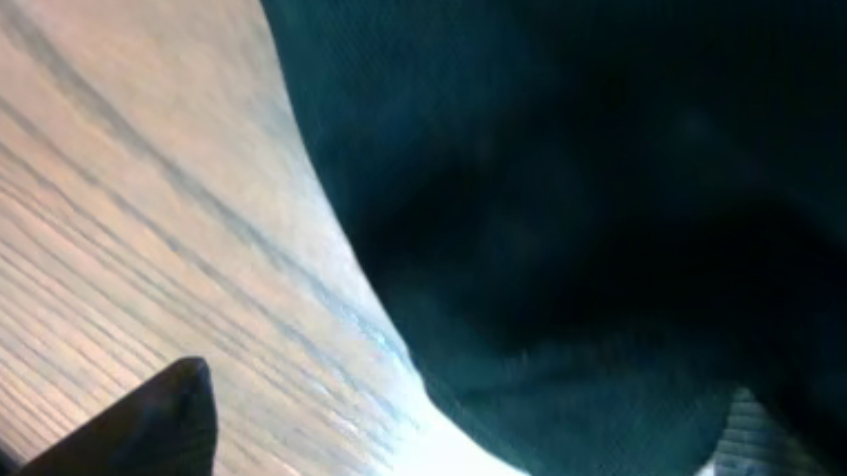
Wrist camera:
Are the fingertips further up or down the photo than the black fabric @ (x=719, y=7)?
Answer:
down
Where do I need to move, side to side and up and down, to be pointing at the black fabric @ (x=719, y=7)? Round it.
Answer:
right by 3cm, up by 5cm
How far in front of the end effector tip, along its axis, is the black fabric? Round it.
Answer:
1cm
